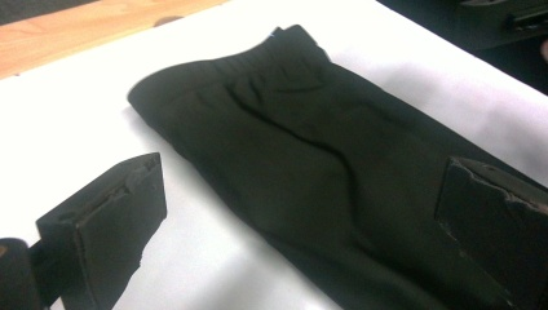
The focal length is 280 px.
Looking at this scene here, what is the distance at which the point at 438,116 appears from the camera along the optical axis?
0.265m

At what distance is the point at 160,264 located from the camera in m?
0.148

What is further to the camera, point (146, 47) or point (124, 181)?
point (146, 47)

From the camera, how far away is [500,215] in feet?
0.220

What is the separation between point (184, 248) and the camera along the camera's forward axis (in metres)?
0.155

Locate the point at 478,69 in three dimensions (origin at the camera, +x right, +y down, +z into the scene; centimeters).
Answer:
(24.4, -10.3, 33.1)

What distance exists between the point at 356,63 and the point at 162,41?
19.0cm

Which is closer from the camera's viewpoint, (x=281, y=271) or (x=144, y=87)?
(x=281, y=271)

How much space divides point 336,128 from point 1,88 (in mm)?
244

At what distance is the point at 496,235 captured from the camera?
0.223 ft

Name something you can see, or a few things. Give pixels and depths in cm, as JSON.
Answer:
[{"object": "black folded garment", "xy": [310, 169], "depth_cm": 19.7}]

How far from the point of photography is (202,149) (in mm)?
186

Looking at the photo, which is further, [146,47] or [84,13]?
[84,13]

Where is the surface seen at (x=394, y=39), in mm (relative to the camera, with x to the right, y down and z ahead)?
(143, -138, 332)

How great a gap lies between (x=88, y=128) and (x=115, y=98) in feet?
0.104

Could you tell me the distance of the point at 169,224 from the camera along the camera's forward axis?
0.161 meters

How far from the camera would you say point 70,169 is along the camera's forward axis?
0.170 meters

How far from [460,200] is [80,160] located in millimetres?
198
